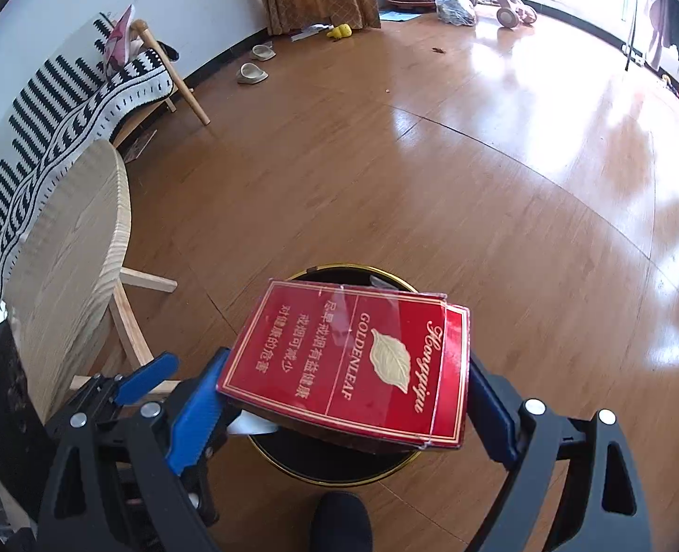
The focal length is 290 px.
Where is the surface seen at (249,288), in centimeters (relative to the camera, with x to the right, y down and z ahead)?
(-21.8, 3.1, 67.2)

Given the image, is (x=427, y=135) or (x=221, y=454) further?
(x=427, y=135)

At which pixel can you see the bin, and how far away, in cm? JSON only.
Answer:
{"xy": [342, 474], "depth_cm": 24.1}

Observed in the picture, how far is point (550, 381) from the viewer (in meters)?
0.431

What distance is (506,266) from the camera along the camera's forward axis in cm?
54.8

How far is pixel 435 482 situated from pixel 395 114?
3.270ft

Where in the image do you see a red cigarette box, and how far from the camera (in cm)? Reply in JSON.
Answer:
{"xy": [356, 360], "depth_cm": 9.3}

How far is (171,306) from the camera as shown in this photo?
71.2cm

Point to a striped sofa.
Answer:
[61,107]

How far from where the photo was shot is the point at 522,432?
62mm

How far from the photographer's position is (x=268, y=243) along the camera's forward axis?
713mm

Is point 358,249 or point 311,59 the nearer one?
point 358,249

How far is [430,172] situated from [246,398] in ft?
2.389

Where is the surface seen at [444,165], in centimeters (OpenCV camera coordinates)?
(27.9, -29.4, 68.9)

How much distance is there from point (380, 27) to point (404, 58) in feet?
1.829

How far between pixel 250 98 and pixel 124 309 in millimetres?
1106

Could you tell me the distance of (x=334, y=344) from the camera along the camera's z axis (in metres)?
0.098

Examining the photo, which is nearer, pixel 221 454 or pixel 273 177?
pixel 221 454

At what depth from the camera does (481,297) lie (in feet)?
1.764

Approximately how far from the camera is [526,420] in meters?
0.063
